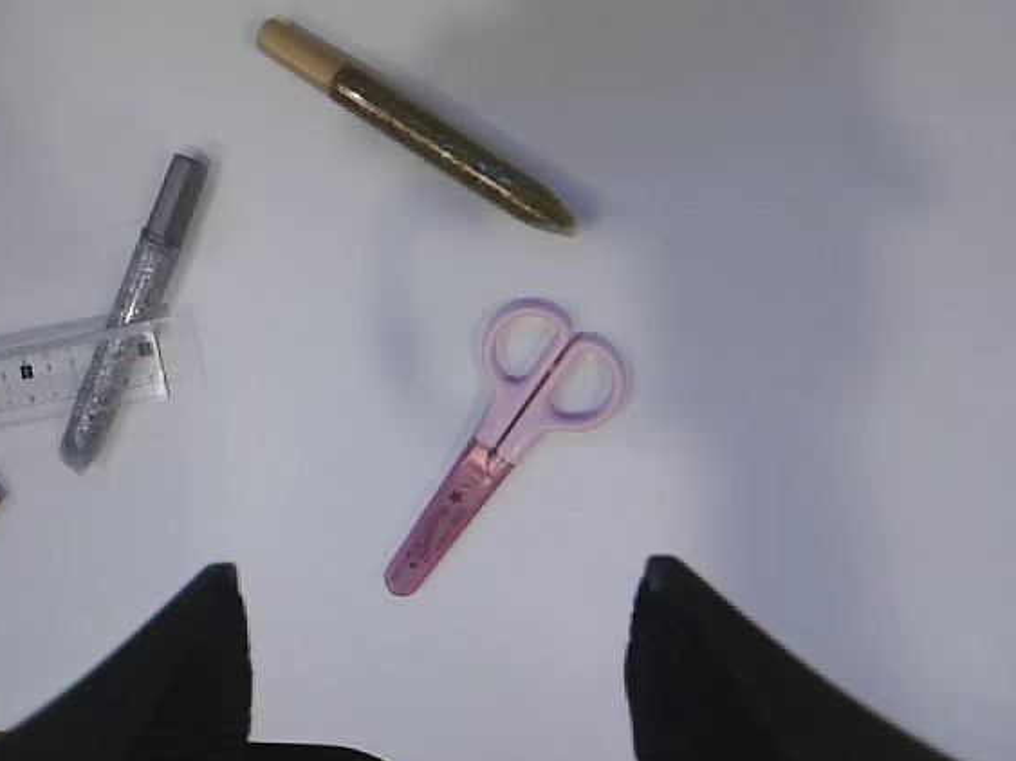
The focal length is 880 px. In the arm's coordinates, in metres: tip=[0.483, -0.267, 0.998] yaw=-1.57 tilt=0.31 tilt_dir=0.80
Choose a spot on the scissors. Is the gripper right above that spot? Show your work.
Scissors: at (524, 410)
Where the gripper would land: (547, 353)
Error right in the picture ≈ -0.008 m
Error up in the picture ≈ -0.021 m
Picture right, in the arm's axes = (cos(yaw), sin(yaw)) = (cos(-1.57), sin(-1.57)) = (0.001, -1.000)
Picture up, in the arm's axes = (-sin(yaw), cos(yaw)) = (1.000, 0.001)
Move = error right · picture right + error up · picture up = -0.008 · (0.001, -1.000) + (-0.021) · (1.000, 0.001) = (-0.021, 0.008) m
New position = tip + move = (0.483, -0.267) + (-0.021, 0.008) = (0.462, -0.259) m
Length of the move = √((-0.021)² + 0.008²) = 0.022 m
Lined up (within 0.02 m)? 0.022 ≥ 0.02, so no
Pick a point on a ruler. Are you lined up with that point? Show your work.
Ruler: at (15, 377)
Where the gripper would land: (547, 353)
Error right in the picture ≈ -0.204 m
Error up in the picture ≈ -0.015 m
Picture right, in the arm's axes = (cos(yaw), sin(yaw)) = (cos(-1.57), sin(-1.57)) = (0.001, -1.000)
Picture up, in the arm's axes = (-sin(yaw), cos(yaw)) = (1.000, 0.001)
Move = error right · picture right + error up · picture up = -0.204 · (0.001, -1.000) + (-0.015) · (1.000, 0.001) = (-0.015, 0.204) m
New position = tip + move = (0.483, -0.267) + (-0.015, 0.204) = (0.468, -0.063) m
Length of the move = √((-0.015)² + 0.204²) = 0.205 m
Lined up (within 0.02 m)? 0.205 ≥ 0.02, so no
